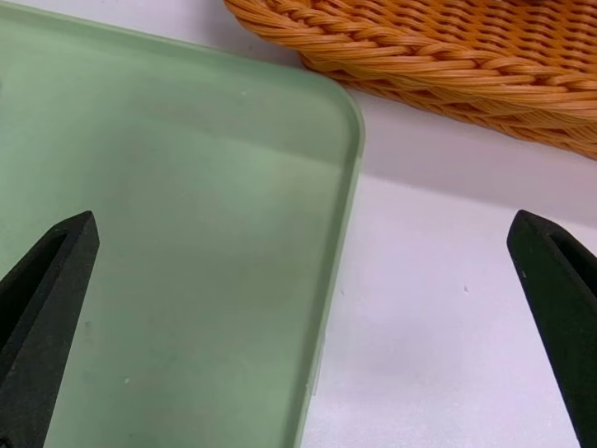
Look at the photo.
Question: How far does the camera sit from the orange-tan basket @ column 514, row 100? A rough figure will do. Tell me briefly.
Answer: I'd say 21cm.

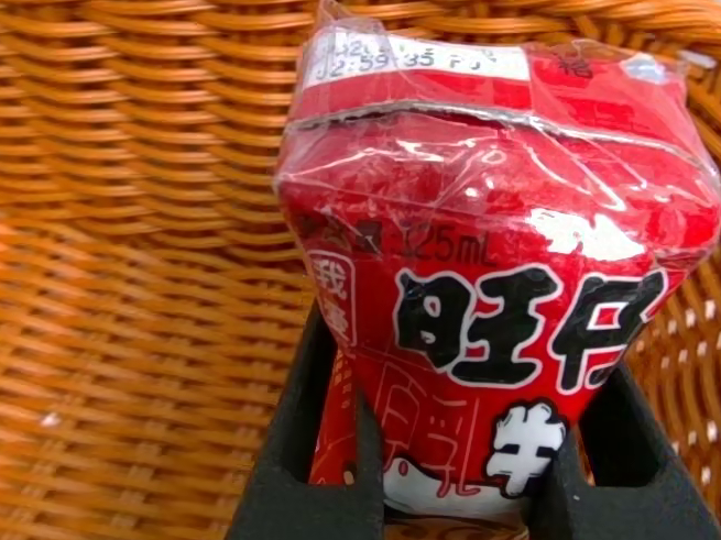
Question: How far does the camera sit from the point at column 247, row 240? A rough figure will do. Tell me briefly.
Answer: I'd say 20cm.

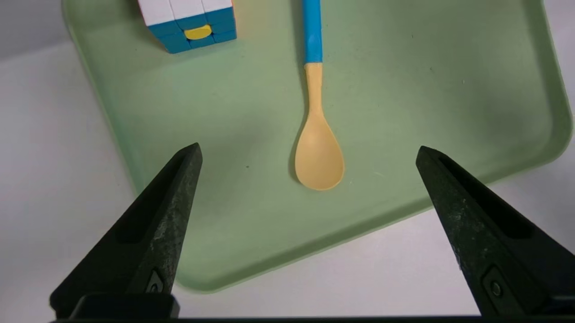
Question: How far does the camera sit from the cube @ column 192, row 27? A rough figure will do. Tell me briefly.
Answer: I'd say 19cm.

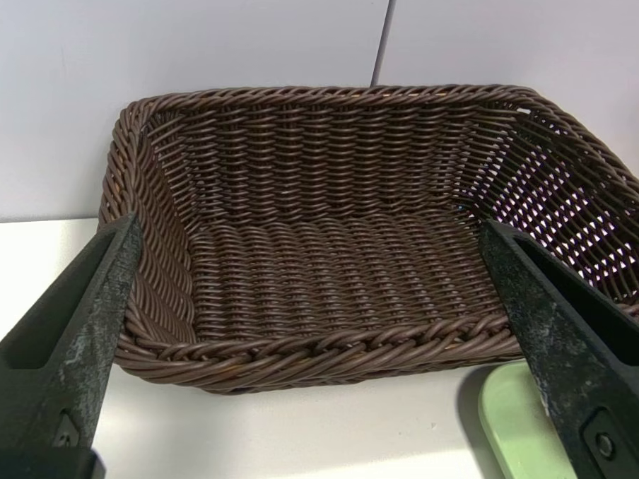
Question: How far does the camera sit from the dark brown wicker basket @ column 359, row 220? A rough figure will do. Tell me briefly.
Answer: I'd say 36cm.

